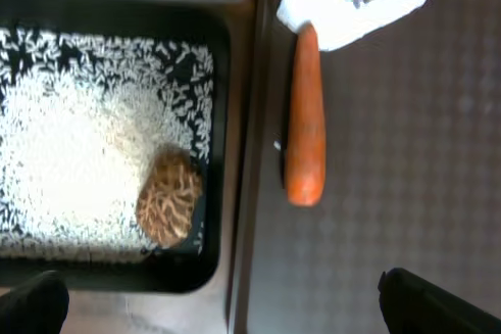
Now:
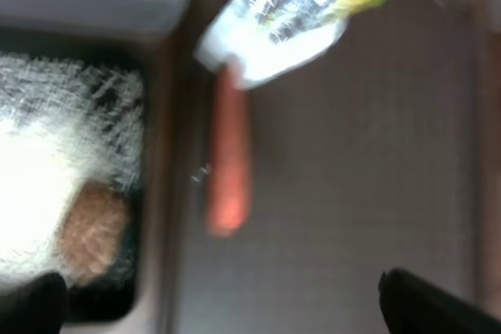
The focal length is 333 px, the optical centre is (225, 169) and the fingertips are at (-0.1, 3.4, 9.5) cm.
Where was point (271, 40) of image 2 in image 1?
[352, 3]
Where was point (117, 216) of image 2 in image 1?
[191, 189]
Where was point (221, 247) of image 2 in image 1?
[297, 223]
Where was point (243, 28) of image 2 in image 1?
out of view
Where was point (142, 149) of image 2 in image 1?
[211, 125]
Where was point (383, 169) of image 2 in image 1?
[479, 144]
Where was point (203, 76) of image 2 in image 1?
[279, 44]
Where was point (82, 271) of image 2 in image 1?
[157, 242]
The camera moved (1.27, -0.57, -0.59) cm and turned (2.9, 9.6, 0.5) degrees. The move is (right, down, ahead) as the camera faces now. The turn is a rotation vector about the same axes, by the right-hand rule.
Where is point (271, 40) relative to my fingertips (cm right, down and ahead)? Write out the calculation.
In image 1: (352, 3)
Lens distortion: small
Corrected for the turn = (352, 3) rotated by (-2.9, -9.6, -0.5) degrees = (288, 30)
Parallax in x = 288 − 271 = 17 px
Pixels from centre = 288 − 225 = 63 px
Depth = (focal length × move right − pixels from centre × move ahead) ÷ parallax = (333 × 1.27 − 63 × (-0.59)) ÷ 17 = (422.91 − (-37.17)) ÷ 17 = 460.08 ÷ 17 = 27.1 cm
Right of the camera = (x − centre x) × depth ÷ focal length = (271 − 225) × 27.1 ÷ 333 = 3.7 cm
Down from the camera = (y − centre y) × depth ÷ focal length = (40 − 169) × 27.1 ÷ 333 = -10.5 cm
From the fingertips = (right, down, depth) − fingertips = (3.7, -10.5, 27.1) − (-0.1, 3.4, 9.5) = (3.8, -13.9, 17.6) cm
Would the fingertips close on that exact spot? no
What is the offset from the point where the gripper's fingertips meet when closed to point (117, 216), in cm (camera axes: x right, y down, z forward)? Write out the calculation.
In image 1: (191, 189)
Lens distortion: small
Corrected for the turn = (191, 189) rotated by (-2.9, -9.6, -0.5) degrees = (133, 207)
Parallax in x = 133 − 117 = 16 px
Pixels from centre = 133 − 225 = -92 px
Depth = (focal length × move right − pixels from centre × move ahead) ÷ parallax = (333 × 1.27 − (-92) × (-0.59)) ÷ 16 = (422.91 − 54.28) ÷ 16 = 368.63 ÷ 16 = 23.0 cm
Right of the camera = (x − centre x) × depth ÷ focal length = (117 − 225) × 23.0 ÷ 333 = -7.5 cm
Down from the camera = (y − centre y) × depth ÷ focal length = (216 − 169) × 23.0 ÷ 333 = 3.2 cm
From the fingertips = (right, down, depth) − fingertips = (-7.5, 3.2, 23.0) − (-0.1, 3.4, 9.5) = (-7.4, -0.2, 13.5) cm
Would the fingertips close on that exact spot? no
